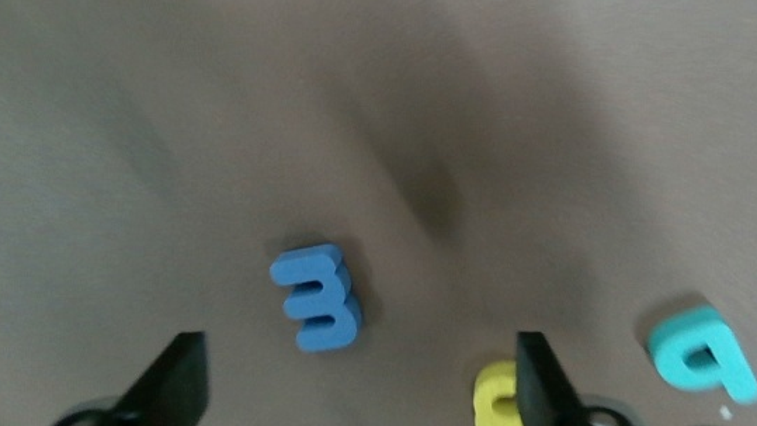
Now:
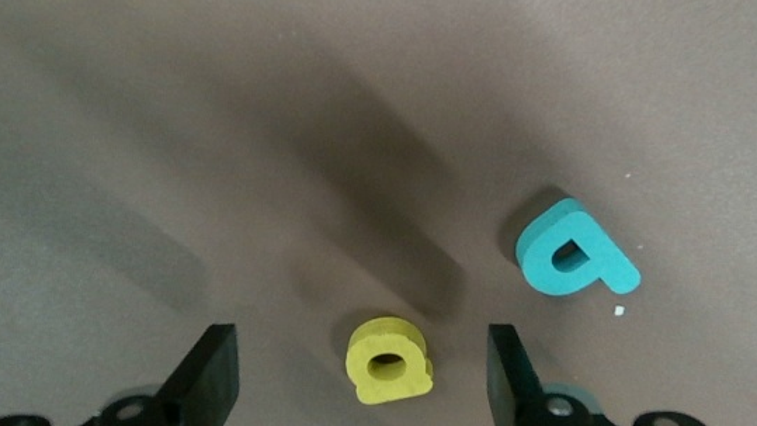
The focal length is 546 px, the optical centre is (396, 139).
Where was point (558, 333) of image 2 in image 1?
[665, 419]
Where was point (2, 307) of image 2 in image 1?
[195, 273]
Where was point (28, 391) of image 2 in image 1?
hidden
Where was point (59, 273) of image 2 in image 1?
[251, 259]
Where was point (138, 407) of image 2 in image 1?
on the gripper
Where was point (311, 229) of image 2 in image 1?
[475, 277]
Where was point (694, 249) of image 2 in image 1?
out of view
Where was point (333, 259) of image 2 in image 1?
[486, 306]
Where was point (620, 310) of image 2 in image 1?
[728, 414]
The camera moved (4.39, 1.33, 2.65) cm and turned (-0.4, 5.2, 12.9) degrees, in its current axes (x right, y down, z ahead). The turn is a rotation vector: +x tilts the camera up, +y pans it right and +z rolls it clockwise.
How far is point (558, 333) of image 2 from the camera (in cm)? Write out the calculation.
Same point in image 1: (665, 419)
Lens distortion: small
Without the rotation = (665, 419) rotated by (0.4, -5.2, -12.9) degrees = (657, 344)
Shift in x = 657 - 558 = 99 px
Pixels from centre = 657 - 396 = 261 px
Depth = (focal length × move right - pixels from centre × move ahead) / shift = (546 × 4.39 - 261 × 2.65) / 99 = (2396.94 - 691.65) / 99 = 1705.29 / 99 = 17.2 cm
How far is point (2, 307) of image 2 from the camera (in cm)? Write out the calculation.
Same point in image 1: (195, 273)
Lens distortion: small
Without the rotation = (195, 273) rotated by (0.4, -5.2, -12.9) degrees = (174, 322)
Shift in x = 174 - 2 = 172 px
Pixels from centre = 174 - 396 = -222 px
Depth = (focal length × move right - pixels from centre × move ahead) / shift = (546 × 4.39 - (-222) × 2.65) / 172 = (2396.94 - (-588.3)) / 172 = 2985.24 / 172 = 17.4 cm
